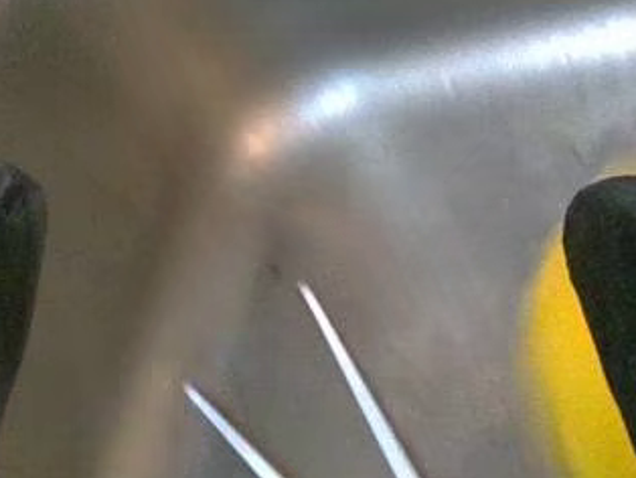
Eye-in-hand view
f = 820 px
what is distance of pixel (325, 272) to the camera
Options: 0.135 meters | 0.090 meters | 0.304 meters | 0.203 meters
0.304 meters
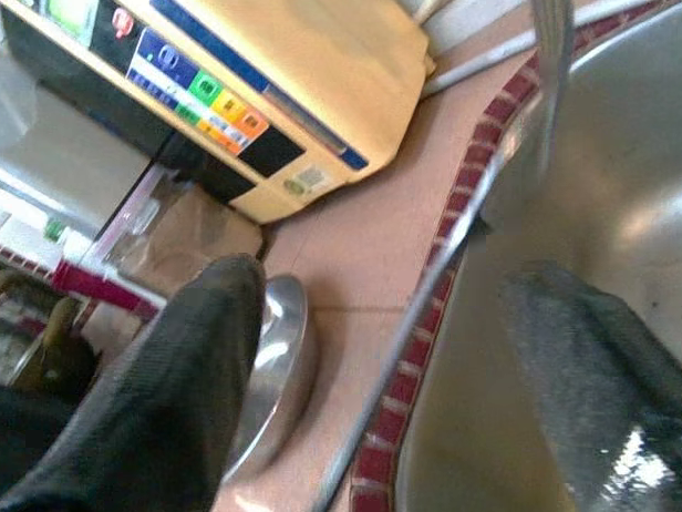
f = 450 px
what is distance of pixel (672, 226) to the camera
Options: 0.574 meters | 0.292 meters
0.292 meters
